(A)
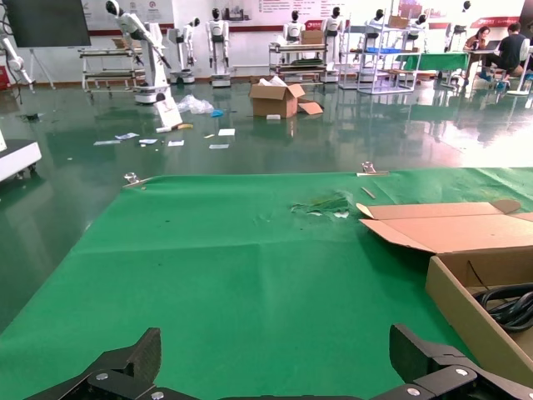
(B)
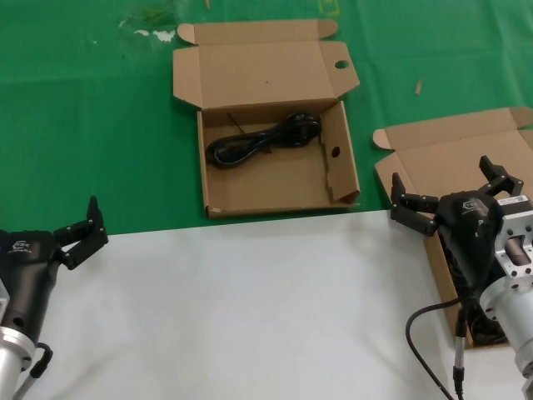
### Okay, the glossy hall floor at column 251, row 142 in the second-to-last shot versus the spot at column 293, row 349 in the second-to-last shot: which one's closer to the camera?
spot at column 293, row 349 in the second-to-last shot

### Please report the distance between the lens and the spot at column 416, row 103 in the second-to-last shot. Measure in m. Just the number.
4.46

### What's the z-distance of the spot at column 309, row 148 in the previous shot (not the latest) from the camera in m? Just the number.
3.09

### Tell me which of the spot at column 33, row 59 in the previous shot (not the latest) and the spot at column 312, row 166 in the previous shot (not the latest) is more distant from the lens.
spot at column 33, row 59 in the previous shot (not the latest)

